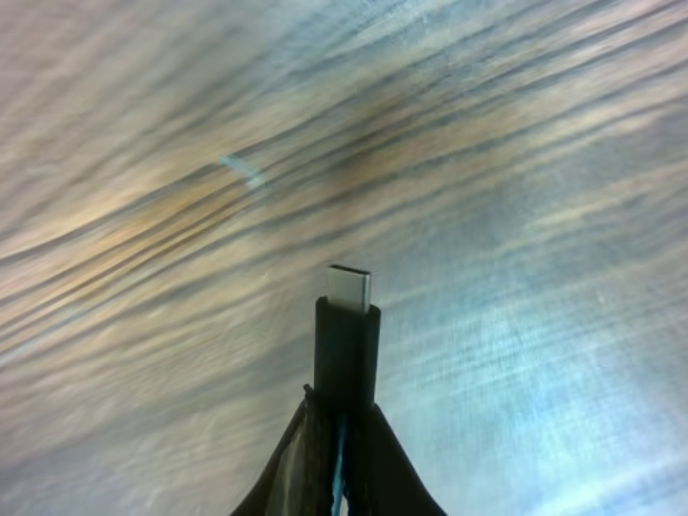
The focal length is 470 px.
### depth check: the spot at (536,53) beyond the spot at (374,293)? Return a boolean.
false

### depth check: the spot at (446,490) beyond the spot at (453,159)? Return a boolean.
true

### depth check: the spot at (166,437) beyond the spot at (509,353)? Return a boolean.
true

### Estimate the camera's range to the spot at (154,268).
about 15.2 centimetres

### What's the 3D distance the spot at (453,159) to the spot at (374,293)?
about 4.7 centimetres

